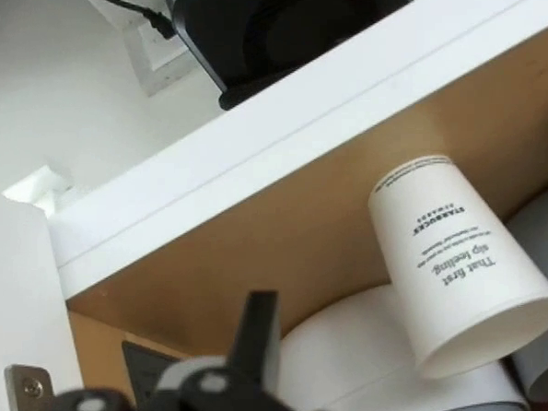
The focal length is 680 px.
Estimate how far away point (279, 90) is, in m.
0.348
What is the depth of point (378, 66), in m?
0.336
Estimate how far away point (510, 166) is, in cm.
41.1
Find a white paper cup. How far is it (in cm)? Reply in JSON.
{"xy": [466, 271], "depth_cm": 31.9}
